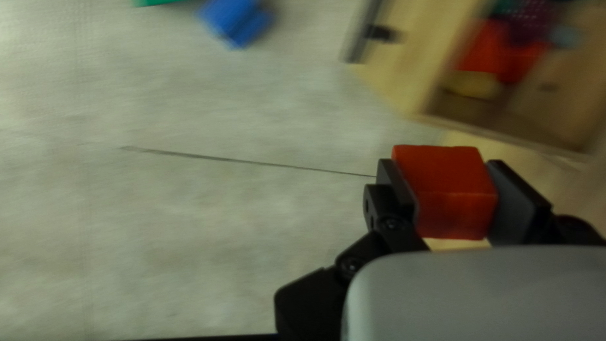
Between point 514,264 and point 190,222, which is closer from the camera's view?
point 514,264

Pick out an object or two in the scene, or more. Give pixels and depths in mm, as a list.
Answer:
- red block (445, 190): 133 mm
- drawer (404, 69): 234 mm

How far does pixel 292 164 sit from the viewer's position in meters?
0.39

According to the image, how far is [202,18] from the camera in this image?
29.1 centimetres

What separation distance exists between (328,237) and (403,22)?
0.963 feet

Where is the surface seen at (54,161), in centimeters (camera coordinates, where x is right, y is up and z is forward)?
(-24.2, 1.0, 32.9)

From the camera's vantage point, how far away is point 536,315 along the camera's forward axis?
65mm

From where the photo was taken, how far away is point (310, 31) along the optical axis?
31.4 cm

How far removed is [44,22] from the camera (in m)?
0.27

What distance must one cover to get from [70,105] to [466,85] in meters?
0.37

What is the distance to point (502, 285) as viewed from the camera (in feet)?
0.24

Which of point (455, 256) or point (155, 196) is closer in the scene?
point (455, 256)

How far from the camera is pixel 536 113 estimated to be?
0.33 meters

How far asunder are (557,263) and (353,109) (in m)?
0.30

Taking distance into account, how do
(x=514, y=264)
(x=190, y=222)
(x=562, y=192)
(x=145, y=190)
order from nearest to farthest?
(x=514, y=264) → (x=562, y=192) → (x=145, y=190) → (x=190, y=222)

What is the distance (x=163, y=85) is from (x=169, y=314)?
32.8 centimetres

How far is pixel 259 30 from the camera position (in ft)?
1.00

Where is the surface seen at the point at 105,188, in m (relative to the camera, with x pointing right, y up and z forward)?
(-0.207, -0.018, 0.354)
